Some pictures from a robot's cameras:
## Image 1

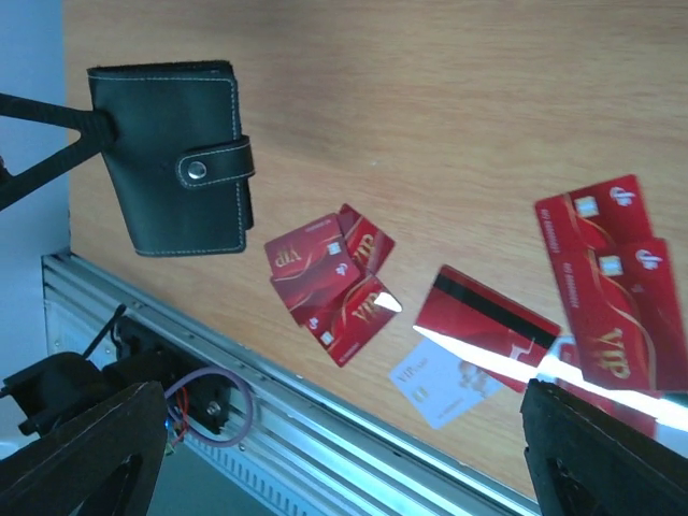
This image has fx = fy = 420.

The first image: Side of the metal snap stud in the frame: left.
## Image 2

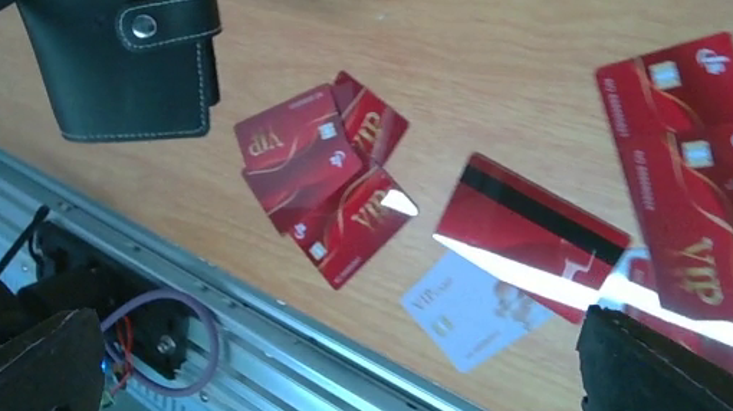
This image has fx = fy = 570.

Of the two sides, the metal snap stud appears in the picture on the left.
